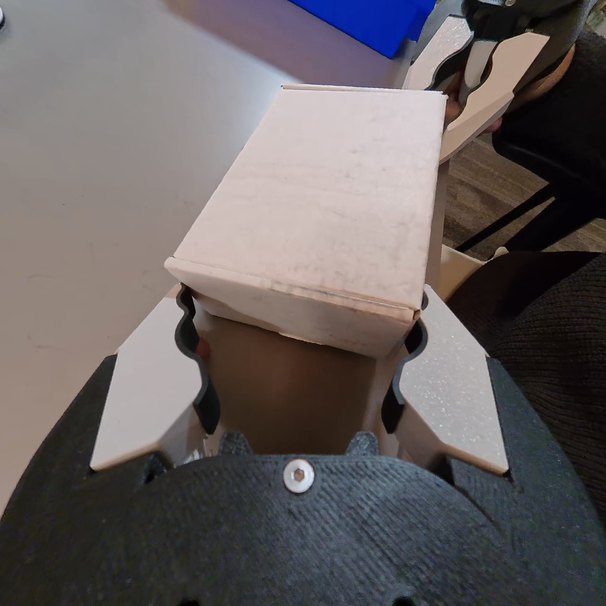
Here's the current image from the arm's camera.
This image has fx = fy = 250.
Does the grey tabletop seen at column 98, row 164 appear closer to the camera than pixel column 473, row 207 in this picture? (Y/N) Y
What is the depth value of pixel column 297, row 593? I'd say 0.037 m.
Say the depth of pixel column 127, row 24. I'd say 0.222 m.
